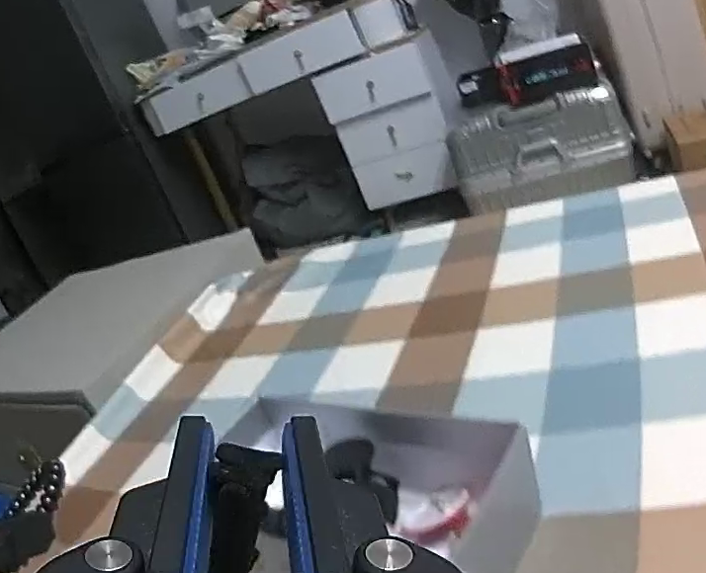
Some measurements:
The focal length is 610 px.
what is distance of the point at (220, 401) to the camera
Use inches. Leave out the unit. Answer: 20.8
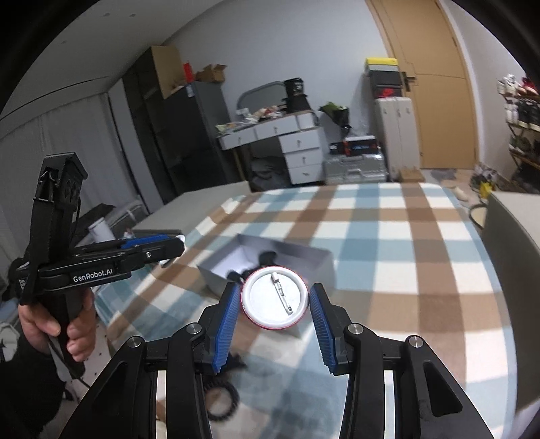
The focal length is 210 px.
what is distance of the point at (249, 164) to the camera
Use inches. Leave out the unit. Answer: 86.6
